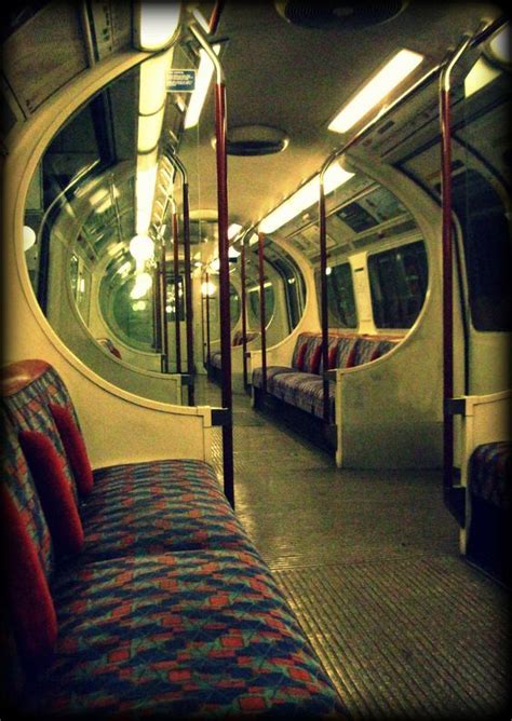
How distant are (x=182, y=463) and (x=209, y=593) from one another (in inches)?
65.1

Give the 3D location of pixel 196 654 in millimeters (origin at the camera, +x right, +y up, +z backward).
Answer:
(-132, -648, -1467)

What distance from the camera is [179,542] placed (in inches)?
89.3

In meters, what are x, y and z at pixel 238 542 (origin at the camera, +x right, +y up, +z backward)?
(-0.06, -0.63, -2.30)

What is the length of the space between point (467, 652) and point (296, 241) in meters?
9.04

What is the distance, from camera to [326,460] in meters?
6.28

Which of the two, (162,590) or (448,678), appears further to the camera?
(448,678)

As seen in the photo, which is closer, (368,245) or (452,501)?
(452,501)

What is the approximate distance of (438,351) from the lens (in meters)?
5.85

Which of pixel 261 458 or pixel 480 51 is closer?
pixel 480 51

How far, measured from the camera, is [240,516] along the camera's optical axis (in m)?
4.54

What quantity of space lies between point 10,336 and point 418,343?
3.71m

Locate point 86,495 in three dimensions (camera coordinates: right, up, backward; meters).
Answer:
(-0.73, -0.59, -2.89)

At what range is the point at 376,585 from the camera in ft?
10.6

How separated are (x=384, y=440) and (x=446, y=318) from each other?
2592 millimetres

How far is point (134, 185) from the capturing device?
783cm

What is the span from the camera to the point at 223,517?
257cm

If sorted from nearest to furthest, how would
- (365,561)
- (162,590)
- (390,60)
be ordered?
1. (162,590)
2. (365,561)
3. (390,60)

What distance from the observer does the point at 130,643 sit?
5.01ft

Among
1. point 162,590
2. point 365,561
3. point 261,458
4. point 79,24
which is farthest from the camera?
point 261,458

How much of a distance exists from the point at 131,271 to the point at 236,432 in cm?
1298

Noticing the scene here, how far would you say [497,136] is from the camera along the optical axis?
184 inches

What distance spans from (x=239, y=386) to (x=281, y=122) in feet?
27.1
